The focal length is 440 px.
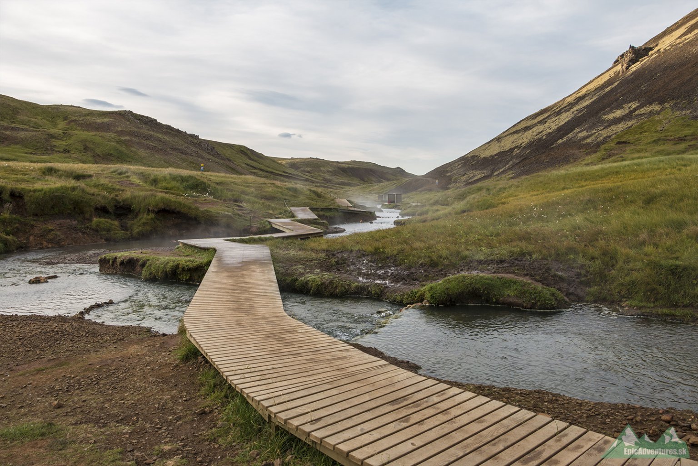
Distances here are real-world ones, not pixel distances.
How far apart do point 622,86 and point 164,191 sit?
70.9 m

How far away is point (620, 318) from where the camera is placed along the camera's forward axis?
446 inches

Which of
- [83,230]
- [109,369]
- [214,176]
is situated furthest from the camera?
[214,176]

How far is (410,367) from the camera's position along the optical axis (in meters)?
8.71

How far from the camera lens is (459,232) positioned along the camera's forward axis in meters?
20.7

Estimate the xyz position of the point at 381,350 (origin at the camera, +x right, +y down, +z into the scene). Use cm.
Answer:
(73, 264, 987)

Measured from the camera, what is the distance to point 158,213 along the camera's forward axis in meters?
32.5

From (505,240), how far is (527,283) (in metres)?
4.61

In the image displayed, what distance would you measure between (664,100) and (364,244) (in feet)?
181

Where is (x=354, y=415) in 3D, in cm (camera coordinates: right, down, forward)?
(6, 219, 527)

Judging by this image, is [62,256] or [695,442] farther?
[62,256]

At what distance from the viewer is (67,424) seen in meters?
6.16

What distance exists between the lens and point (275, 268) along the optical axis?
699 inches

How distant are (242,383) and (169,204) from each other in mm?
29461

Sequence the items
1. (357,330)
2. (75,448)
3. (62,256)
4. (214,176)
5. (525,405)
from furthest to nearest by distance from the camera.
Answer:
(214,176) → (62,256) → (357,330) → (525,405) → (75,448)

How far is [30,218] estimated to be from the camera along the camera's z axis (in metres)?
27.4

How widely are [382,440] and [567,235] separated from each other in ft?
48.0

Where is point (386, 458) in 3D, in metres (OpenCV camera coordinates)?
(0.37, 2.24, 4.35)

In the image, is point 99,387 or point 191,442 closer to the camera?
point 191,442

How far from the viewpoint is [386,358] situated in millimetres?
9094

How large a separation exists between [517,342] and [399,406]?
5.51 metres

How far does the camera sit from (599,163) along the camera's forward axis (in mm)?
43781

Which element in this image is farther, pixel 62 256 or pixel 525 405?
pixel 62 256
